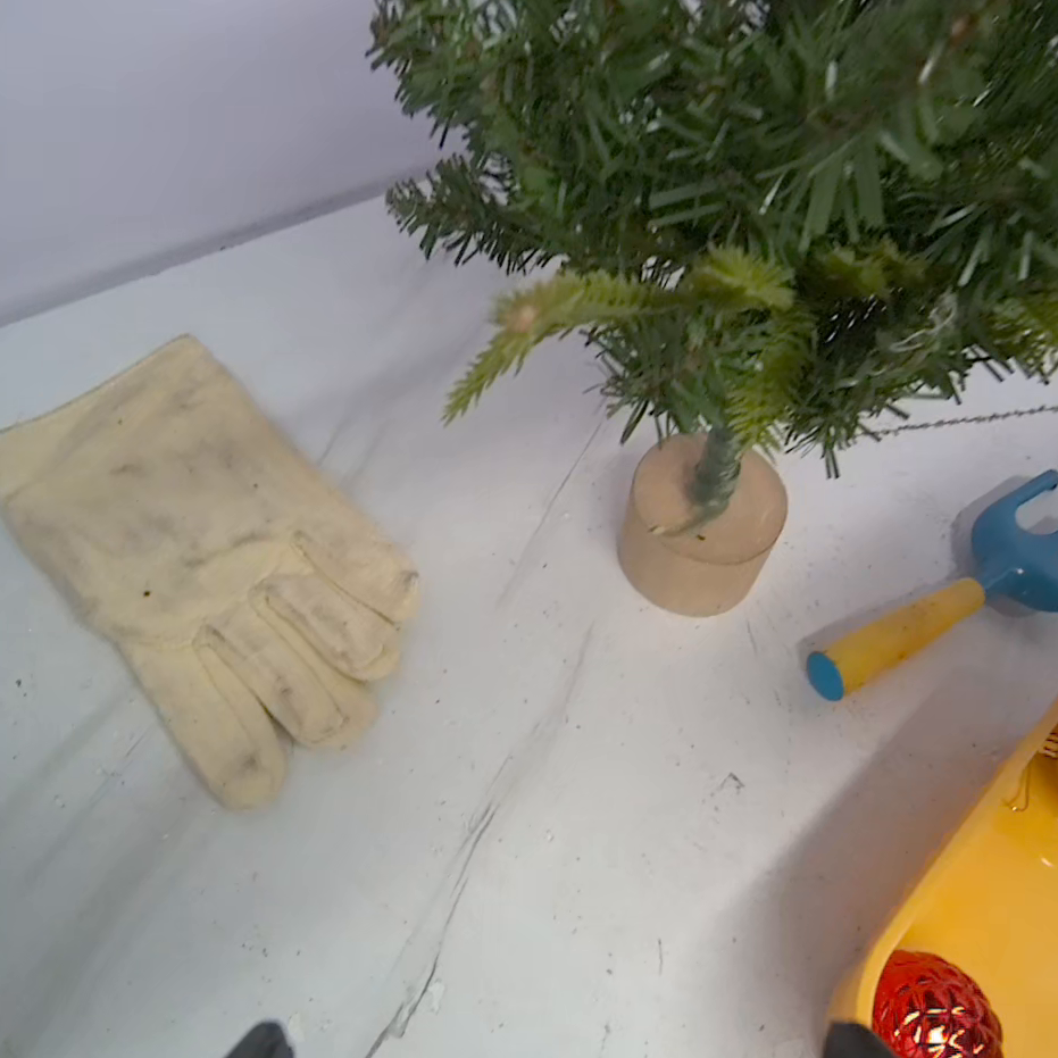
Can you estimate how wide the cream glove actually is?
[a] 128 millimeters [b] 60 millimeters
a
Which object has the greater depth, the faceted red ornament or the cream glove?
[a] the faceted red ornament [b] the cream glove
b
